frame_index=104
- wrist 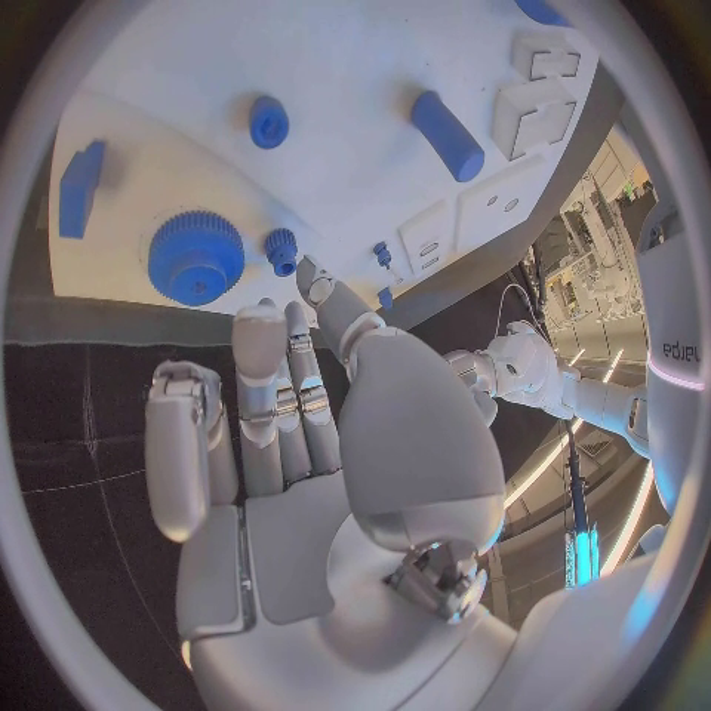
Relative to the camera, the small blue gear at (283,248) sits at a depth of 11.5 centimeters.
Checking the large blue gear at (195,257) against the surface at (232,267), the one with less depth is the large blue gear at (195,257).
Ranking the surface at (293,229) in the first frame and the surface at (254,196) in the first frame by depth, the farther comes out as the surface at (293,229) in the first frame.
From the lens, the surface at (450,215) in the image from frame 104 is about 17.0 centimeters away.
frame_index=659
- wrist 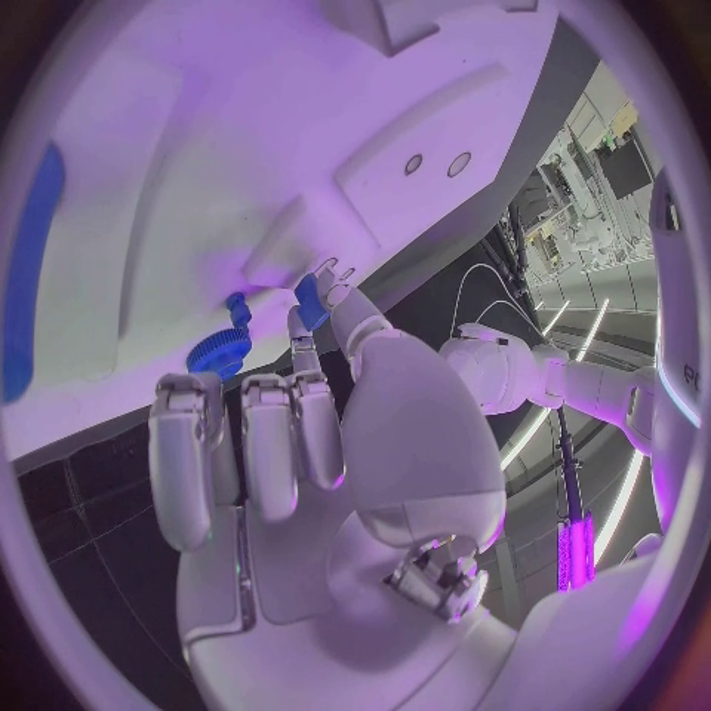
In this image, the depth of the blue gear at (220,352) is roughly 13.8 centimeters.
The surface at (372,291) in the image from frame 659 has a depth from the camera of 31.8 centimeters.
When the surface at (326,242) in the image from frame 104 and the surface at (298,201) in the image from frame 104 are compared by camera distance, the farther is the surface at (326,242) in the image from frame 104.
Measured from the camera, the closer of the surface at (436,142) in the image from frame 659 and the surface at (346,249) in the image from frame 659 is the surface at (436,142) in the image from frame 659.
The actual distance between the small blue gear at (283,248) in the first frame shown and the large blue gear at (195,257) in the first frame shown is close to 5.4 centimeters.
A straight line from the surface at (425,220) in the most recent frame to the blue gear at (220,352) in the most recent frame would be 20.8 centimeters long.
